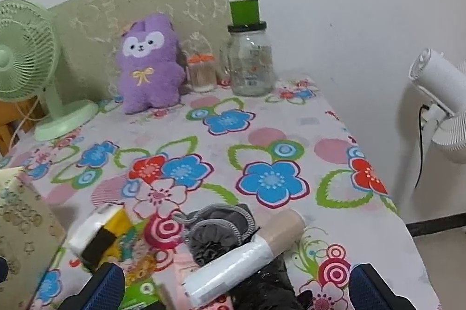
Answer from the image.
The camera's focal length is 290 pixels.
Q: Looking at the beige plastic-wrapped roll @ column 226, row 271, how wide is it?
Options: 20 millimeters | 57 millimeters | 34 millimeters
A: 20 millimeters
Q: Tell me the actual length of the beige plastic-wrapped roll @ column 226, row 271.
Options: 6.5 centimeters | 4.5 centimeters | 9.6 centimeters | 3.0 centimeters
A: 9.6 centimeters
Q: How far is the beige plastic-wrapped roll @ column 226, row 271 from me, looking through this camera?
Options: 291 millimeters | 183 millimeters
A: 183 millimeters
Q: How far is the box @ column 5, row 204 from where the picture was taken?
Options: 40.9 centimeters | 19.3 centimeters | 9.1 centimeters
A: 19.3 centimeters
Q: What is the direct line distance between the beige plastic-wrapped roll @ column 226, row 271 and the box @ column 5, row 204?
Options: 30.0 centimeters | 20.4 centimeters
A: 20.4 centimeters
